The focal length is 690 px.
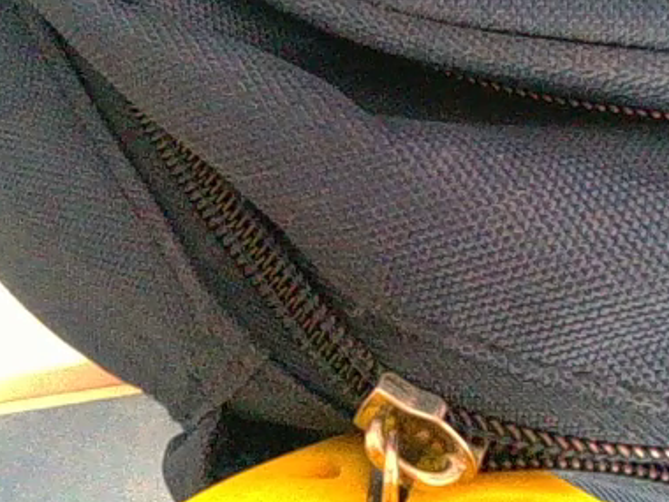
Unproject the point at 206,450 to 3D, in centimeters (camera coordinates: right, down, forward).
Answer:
(-1.8, 2.8, 10.2)

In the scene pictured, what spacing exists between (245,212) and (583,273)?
43 millimetres

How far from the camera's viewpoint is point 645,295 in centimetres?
7.1

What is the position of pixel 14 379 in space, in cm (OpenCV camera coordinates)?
(-7.1, 2.8, 15.9)

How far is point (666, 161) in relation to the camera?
0.078 meters

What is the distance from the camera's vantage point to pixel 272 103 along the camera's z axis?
83mm

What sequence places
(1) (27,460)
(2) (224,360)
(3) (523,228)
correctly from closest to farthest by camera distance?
(3) (523,228), (2) (224,360), (1) (27,460)

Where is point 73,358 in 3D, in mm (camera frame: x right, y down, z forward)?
(-59, 24, 161)

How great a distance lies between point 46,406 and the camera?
15.8 cm

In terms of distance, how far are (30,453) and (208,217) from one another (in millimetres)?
93

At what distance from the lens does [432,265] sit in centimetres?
7.7

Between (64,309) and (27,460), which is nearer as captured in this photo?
(64,309)

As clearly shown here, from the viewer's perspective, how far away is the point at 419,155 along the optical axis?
7.7 cm

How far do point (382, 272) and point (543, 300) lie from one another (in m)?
0.018

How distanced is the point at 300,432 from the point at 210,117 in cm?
4.6

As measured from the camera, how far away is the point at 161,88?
8.7 centimetres

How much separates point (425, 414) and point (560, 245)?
24 millimetres

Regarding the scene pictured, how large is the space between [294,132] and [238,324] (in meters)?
0.027

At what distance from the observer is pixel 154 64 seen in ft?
0.283

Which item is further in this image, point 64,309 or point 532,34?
point 64,309

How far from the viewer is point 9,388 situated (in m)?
0.160

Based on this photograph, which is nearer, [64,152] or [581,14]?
[581,14]

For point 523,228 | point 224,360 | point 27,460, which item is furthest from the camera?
point 27,460
